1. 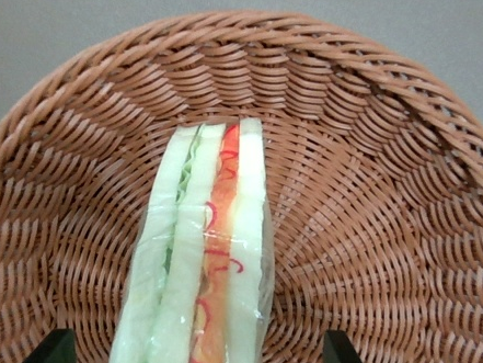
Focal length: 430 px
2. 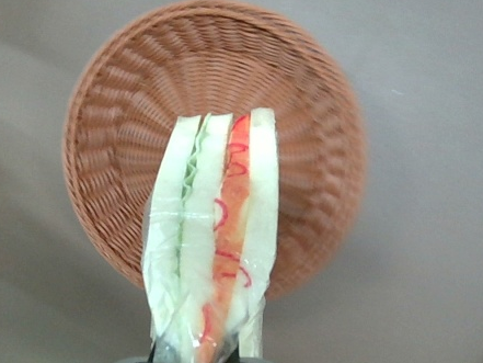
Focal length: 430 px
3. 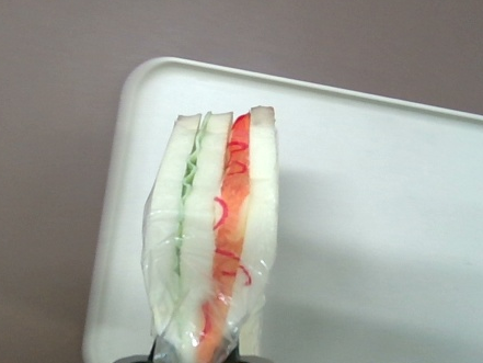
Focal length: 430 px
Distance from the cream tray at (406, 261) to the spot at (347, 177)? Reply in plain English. Straight line: 7.9 cm.
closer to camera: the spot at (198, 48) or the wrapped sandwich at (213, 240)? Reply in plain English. The wrapped sandwich at (213, 240) is in front.
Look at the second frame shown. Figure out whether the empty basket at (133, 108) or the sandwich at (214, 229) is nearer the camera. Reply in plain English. The sandwich is closest.
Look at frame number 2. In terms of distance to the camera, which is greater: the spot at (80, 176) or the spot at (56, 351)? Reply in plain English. The spot at (56, 351) is further.
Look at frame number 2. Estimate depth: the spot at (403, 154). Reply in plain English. Depth: 43.3 cm.
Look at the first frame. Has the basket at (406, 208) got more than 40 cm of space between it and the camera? no
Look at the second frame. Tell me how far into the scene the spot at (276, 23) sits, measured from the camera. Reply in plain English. 37.3 cm or so.
